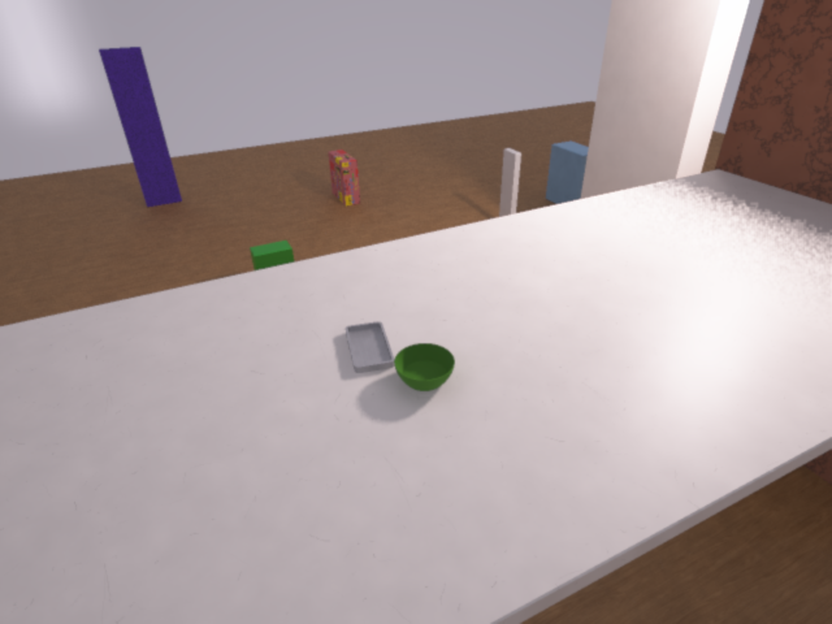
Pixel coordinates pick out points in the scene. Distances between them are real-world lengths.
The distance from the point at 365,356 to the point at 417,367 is 9.0 centimetres.
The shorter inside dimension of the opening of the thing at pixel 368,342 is 5.6 centimetres.
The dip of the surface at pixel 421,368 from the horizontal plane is 0°.
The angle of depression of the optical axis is 33°.
